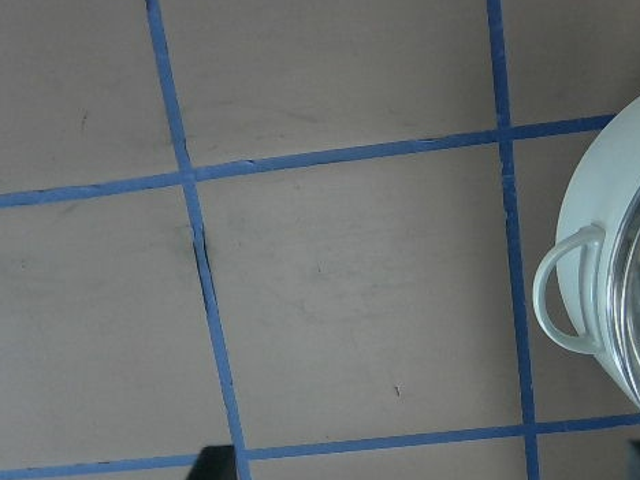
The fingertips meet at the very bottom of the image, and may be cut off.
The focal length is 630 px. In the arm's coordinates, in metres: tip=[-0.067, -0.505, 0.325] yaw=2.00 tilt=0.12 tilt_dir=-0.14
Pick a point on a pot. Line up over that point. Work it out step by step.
Pot: pixel (590, 214)
Spot straight below the gripper: (419, 218)
Gap right in the picture ≈ 0.101 m
Gap up in the picture ≈ 0.020 m
Picture right, in the arm's axes = (cos(yaw), sin(yaw)) = (cos(2.00), sin(2.00)) = (-0.416, 0.909)
Picture up, in the arm's axes = (-sin(yaw), cos(yaw)) = (-0.909, -0.416)
Move = gap right × picture right + gap up × picture up = 0.101 × (-0.416, 0.909) + 0.020 × (-0.909, -0.416) = (-0.060, 0.083) m
New position = tip + move = (-0.067, -0.505) + (-0.060, 0.083) = (-0.127, -0.422) m
Length of the move = √((-0.060)² + 0.083²) = 0.102 m
Lined up before moving (within 0.02 m)? 0.102 ≥ 0.02, so no
